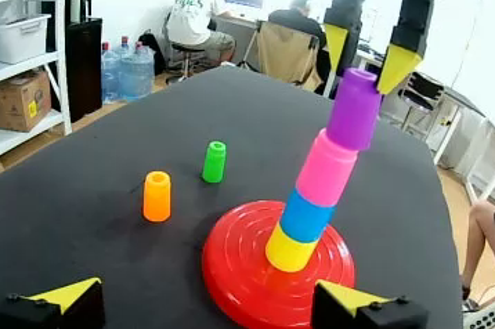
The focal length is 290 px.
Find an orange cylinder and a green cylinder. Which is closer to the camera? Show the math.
Orange cylinder: at (158, 184), depth ≈ 31.1 cm
Green cylinder: at (216, 151), depth ≈ 38.4 cm
Compare the depths: 31.1 < 38.4
Answer: orange cylinder
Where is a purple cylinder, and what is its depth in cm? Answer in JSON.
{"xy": [357, 101], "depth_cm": 17.4}
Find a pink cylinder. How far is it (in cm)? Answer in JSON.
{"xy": [329, 163], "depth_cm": 20.6}
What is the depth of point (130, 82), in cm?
201.3
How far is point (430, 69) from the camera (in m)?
2.087
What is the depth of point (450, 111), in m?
2.087
